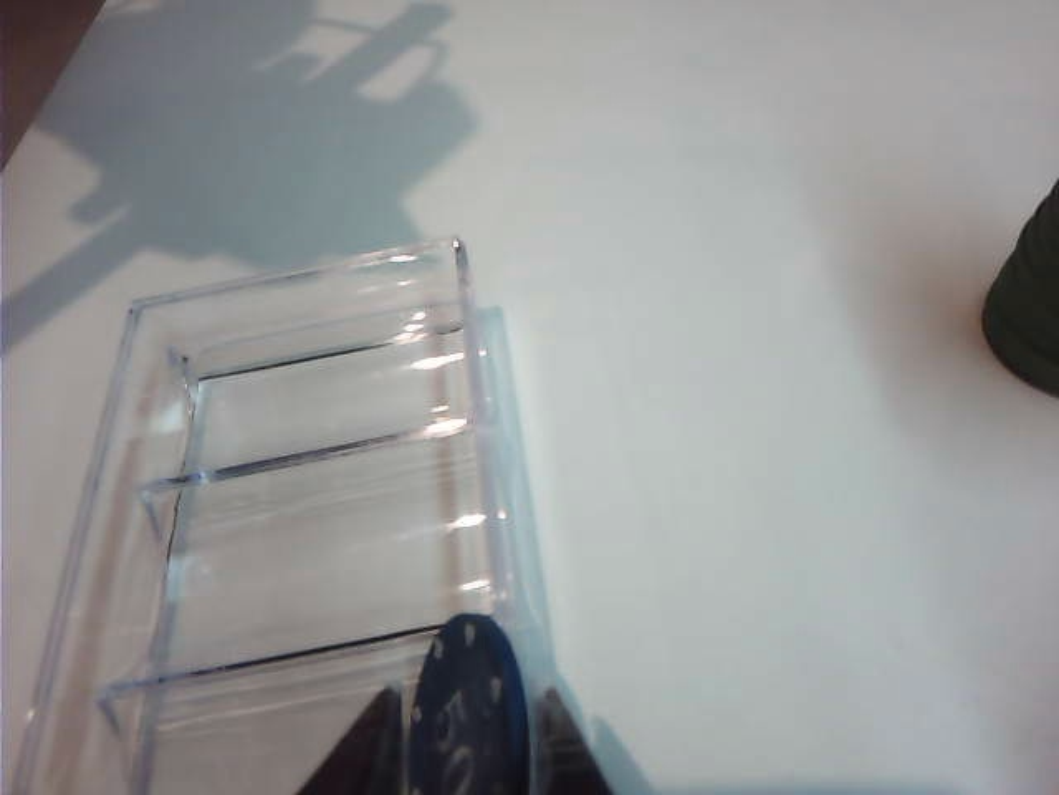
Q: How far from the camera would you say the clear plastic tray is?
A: 16.3 cm.
